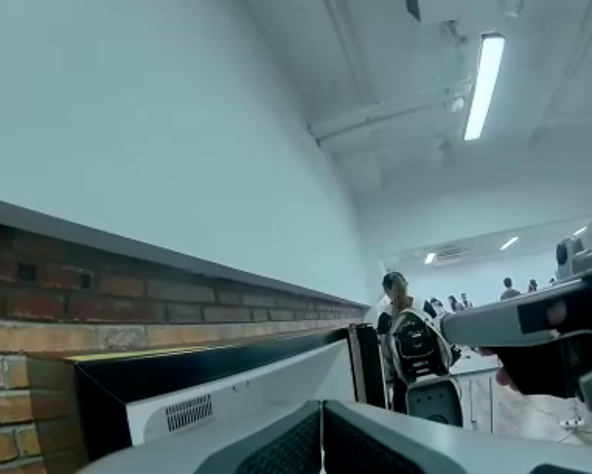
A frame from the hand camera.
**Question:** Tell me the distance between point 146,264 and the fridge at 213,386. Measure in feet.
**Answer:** 1.7ft

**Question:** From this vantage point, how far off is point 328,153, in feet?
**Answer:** 8.1ft

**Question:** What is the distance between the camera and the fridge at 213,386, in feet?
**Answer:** 0.4ft

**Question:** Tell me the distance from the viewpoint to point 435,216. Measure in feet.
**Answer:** 9.9ft

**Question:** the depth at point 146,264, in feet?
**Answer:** 1.7ft

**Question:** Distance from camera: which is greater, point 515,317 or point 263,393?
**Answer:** point 263,393

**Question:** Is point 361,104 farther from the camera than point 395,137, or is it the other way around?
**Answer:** point 395,137

